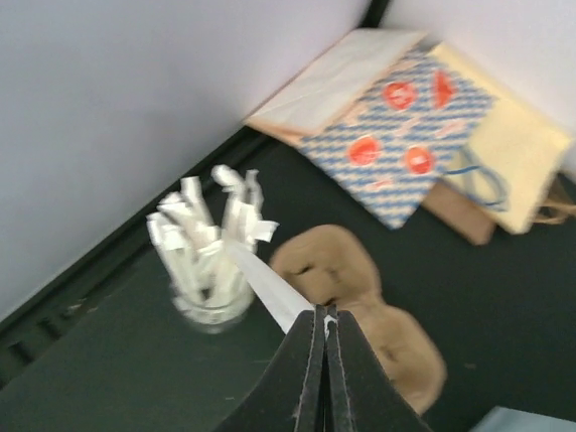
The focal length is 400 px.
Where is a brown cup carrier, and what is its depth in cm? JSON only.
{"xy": [325, 263], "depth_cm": 46.6}
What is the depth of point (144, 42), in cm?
31.8
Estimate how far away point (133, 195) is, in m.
0.465
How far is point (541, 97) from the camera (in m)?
0.615
